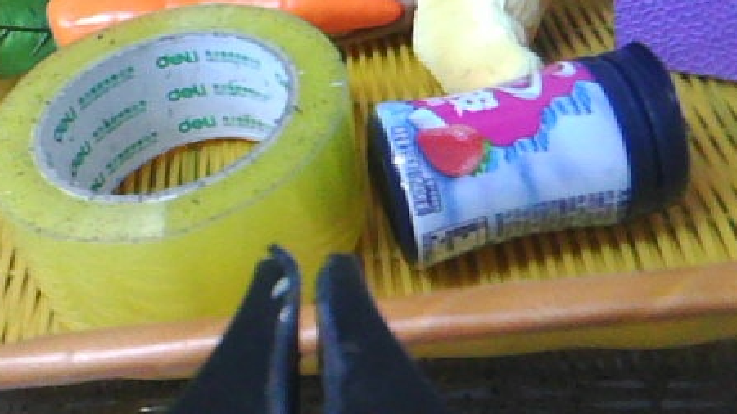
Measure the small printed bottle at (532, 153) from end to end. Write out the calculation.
Actual size ≈ 8.3 cm
Edge pixels: (382, 190), (683, 118)
Size in the image = √((683 − 382)² + (190 − 118)²) = 309 px
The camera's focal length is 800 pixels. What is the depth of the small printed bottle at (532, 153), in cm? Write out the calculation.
Depth = focal length × actual size / size in the image = 800 × 8.3 / 309 = 21.5 cm
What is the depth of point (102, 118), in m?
0.276
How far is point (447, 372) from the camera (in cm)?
22.3
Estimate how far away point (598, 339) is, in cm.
16.6
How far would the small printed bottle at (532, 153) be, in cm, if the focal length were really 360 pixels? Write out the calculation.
Depth = focal length × actual size / size in the image = 360 × 8.3 / 309 = 9.7 cm
